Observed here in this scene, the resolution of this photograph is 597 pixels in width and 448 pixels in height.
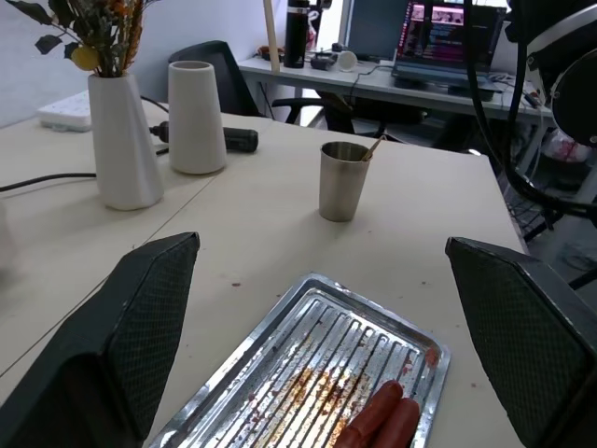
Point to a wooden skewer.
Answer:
[374,147]

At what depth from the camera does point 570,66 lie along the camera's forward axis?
0.232 metres

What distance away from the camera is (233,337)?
0.294m

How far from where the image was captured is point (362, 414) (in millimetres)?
235

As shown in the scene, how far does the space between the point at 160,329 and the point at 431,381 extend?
24.6 cm

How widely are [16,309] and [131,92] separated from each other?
0.782ft

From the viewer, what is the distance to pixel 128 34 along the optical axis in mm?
360

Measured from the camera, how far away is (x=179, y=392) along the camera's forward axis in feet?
0.822

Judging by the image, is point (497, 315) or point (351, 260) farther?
point (351, 260)

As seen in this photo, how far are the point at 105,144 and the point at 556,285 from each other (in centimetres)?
43.6

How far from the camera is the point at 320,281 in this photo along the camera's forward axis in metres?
0.344

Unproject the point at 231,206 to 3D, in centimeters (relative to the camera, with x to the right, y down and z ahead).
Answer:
(-8.0, -2.7, 47.0)

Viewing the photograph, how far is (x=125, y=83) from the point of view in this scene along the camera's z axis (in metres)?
0.380

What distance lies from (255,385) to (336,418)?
0.196 feet

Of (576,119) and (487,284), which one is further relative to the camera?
(576,119)

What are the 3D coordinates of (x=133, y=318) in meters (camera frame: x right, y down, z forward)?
(-0.027, 0.016, 0.063)

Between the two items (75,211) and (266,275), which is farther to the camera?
(75,211)

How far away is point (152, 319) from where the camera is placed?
0.227 feet
